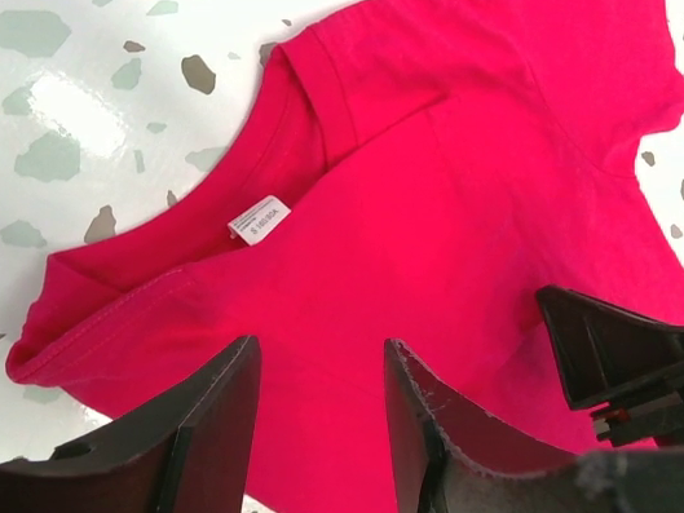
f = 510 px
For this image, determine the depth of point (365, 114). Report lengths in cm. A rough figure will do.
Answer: 28 cm
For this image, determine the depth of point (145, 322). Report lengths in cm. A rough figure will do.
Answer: 21 cm
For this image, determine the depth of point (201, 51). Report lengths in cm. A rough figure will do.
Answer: 24 cm
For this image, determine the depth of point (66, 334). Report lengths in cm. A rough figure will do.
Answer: 20 cm
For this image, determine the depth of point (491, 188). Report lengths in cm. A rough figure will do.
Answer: 33 cm
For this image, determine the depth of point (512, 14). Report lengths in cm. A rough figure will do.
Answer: 32 cm
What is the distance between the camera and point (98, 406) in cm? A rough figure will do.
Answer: 23 cm
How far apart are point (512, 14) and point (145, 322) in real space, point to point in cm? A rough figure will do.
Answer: 29 cm
